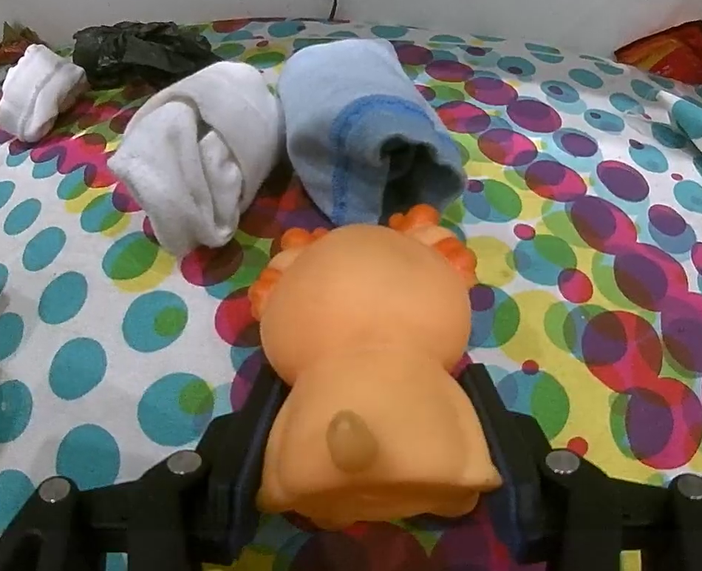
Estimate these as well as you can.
**Question:** Could you estimate how far the point at (61, 73) is from the camera (inches)? No need to be exact.
**Answer:** Seen from the camera, the point at (61, 73) lies at a depth of 8 in.

**Question:** Which object has the greater depth, the point at (642, 198) or the point at (626, 458)?
**Answer:** Between the point at (626, 458) and the point at (642, 198), the one that lies farther from the camera is the point at (642, 198).

**Question:** Depth estimate for the point at (536, 570), please. (in inches) No need to be exact.
**Answer:** The camera is separated from the point at (536, 570) by 4 in.

**Question:** The point at (458, 445) — depth (inches)? No need to be exact.
**Answer:** The point at (458, 445) sits 3 in from the camera.

**Question:** camera-to-point at (261, 420) minus camera-to-point at (606, 499) (inches)? No need to be exact.
**Answer:** With the point at (606, 499) set to zero depth, the point at (261, 420) sits at 1 in.

**Question:** how far apart the point at (606, 499) and the point at (642, 198)
(in inches) No need to be exact.
**Answer:** Between the point at (606, 499) and the point at (642, 198), the distance is 6 in.

